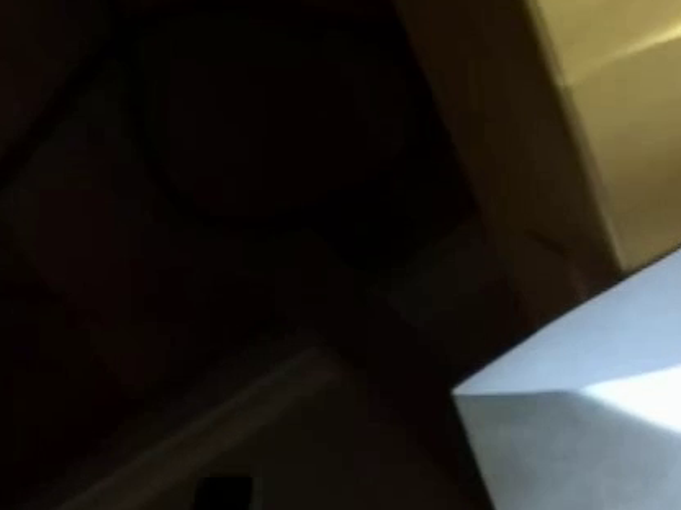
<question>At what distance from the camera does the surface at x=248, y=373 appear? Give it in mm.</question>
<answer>1041</answer>
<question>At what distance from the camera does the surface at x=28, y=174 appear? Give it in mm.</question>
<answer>941</answer>
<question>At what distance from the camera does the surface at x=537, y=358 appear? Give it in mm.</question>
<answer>200</answer>
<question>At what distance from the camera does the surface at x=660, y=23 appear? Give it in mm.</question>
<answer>193</answer>
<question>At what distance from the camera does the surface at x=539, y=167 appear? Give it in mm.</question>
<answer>217</answer>
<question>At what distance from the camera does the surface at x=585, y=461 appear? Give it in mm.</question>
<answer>198</answer>
